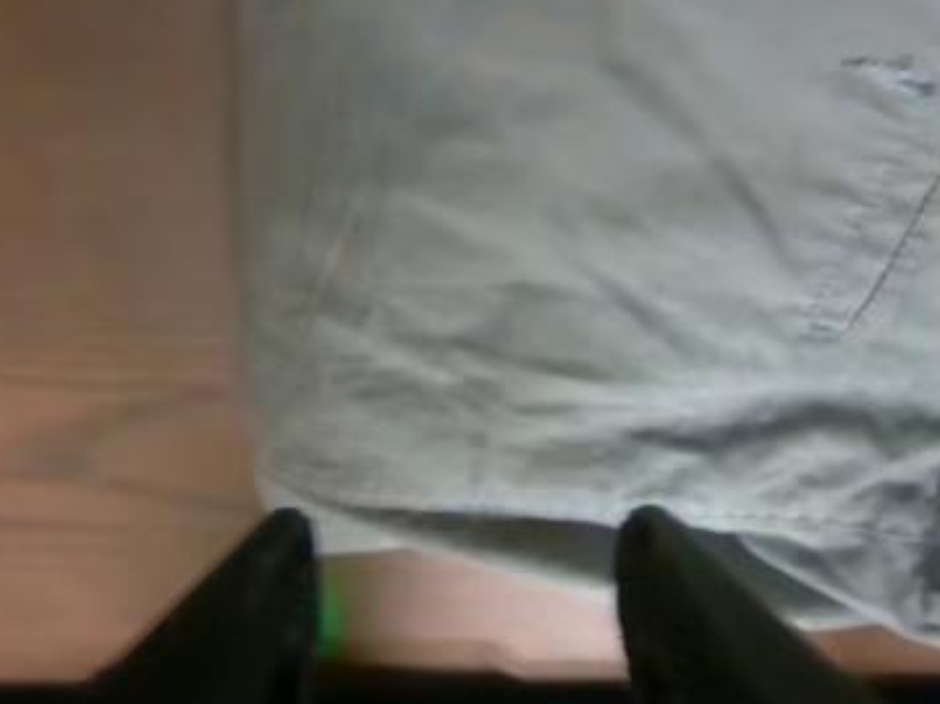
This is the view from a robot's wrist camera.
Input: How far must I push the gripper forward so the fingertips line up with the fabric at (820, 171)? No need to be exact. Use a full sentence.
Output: Depth-wise, along the approach, the fabric at (820, 171) lies in front of the fingers by 0.12 m.
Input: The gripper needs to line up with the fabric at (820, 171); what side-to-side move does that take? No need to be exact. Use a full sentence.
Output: For the fingers to line up with the fabric at (820, 171), the hand should shift 0.08 m right.
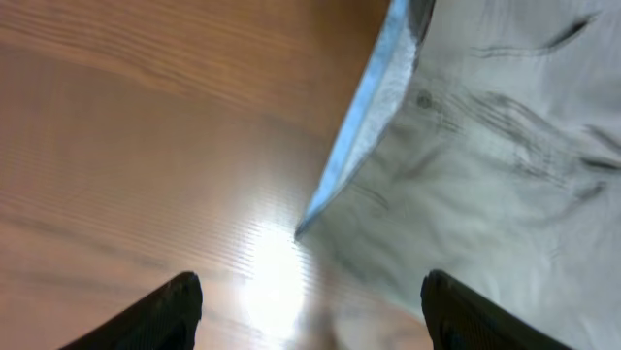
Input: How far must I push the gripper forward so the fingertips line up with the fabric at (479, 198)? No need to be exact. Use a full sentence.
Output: Depth-wise, along the approach, the fabric at (479, 198) lies in front of the fingers by 0.23 m.
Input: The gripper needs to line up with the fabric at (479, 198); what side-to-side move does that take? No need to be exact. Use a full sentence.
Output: For the fingers to line up with the fabric at (479, 198), the hand should shift 0.18 m right.
